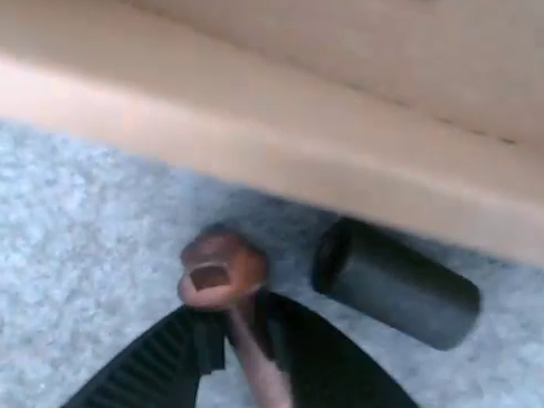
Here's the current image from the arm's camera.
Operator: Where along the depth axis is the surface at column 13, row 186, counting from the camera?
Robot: 12.3 cm.
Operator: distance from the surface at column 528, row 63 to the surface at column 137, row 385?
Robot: Approximately 11.1 cm.
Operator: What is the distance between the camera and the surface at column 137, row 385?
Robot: I'd estimate 9.4 cm.
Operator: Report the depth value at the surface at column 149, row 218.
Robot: It's 12.8 cm away.
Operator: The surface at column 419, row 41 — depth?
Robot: 11.9 cm, roughly.
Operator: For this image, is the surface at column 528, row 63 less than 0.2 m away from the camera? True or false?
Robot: True.
